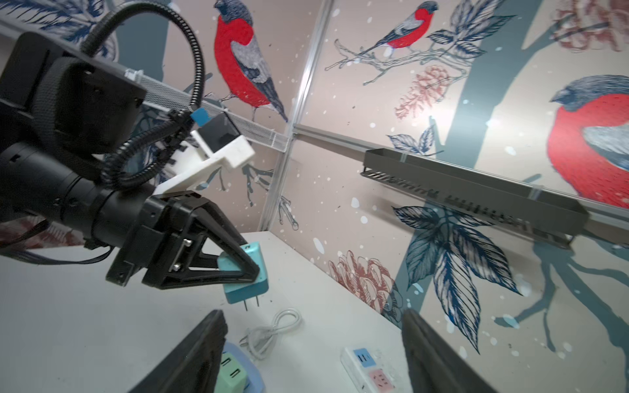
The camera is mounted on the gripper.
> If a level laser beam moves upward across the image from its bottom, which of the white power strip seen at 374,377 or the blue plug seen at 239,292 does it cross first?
the white power strip
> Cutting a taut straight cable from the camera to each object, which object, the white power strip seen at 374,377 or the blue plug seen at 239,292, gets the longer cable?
the white power strip
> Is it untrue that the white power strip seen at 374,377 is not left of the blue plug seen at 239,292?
no
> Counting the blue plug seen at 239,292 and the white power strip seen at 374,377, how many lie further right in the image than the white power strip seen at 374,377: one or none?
none
